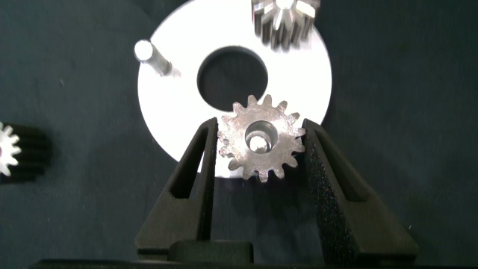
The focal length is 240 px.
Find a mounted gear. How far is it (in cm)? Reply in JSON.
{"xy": [284, 22], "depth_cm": 14.8}
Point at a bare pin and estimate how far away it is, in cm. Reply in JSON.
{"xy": [146, 54], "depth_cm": 15.1}
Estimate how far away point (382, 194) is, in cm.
16.4
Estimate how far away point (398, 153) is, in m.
0.167
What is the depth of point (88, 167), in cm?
17.7
